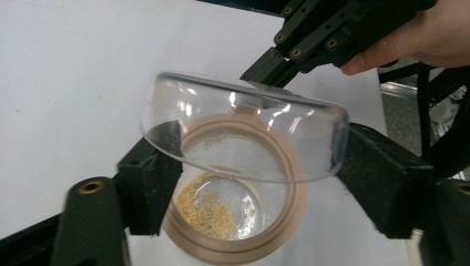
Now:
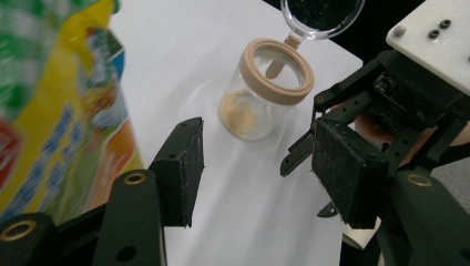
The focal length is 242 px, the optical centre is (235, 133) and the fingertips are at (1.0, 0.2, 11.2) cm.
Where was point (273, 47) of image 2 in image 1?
[216, 129]
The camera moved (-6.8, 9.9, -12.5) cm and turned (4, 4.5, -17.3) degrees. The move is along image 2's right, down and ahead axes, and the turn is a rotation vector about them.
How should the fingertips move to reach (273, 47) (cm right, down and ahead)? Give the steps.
Match in image 1: (216, 129)
Lens distortion: small
With the camera's turn undone = (216, 129) rotated by (-4, -4.5, 17.3) degrees = (197, 137)
Parallax in y = 137 - 47 = 90 px
Pixels from centre = 137 - 133 = 4 px
Depth = (focal length * move down - pixels from centre * move ahead) / parallax = (242 * 9.9 - 4 * (-12.5)) / 90 = (2395.8 - (-50)) / 90 = 2445.8 / 90 = 27.2 cm
Right of the camera = (x - centre x) * depth / focal length = (273 - 235) * 27.2 / 242 = 4.3 cm
Down from the camera = (y - centre y) * depth / focal length = (47 - 133) * 27.2 / 242 = -9.7 cm
From the fingertips = (right, down, depth) - fingertips = (4.3, -9.7, 27.2) - (1.0, 0.2, 11.2) = (3.3, -9.9, 16.0) cm
Between the fingers? no
